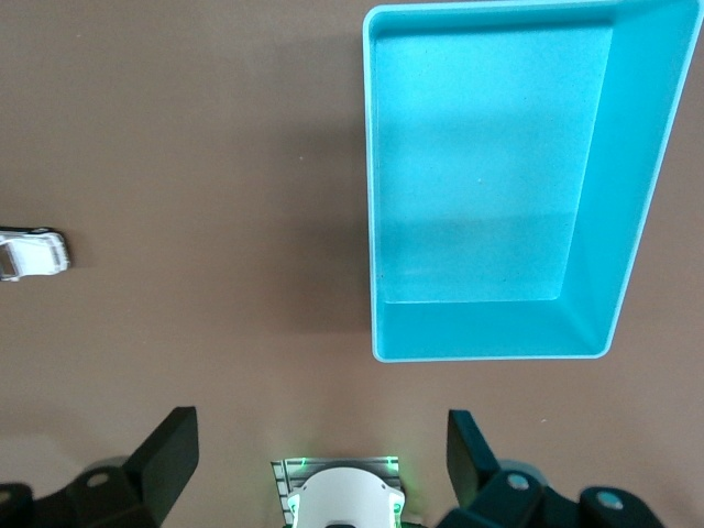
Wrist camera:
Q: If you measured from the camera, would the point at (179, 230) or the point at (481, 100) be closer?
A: The point at (481, 100)
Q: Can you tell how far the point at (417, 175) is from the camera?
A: 0.454m
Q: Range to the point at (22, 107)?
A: 0.432m
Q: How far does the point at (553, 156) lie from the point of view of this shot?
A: 0.441m
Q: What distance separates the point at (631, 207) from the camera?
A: 0.374m
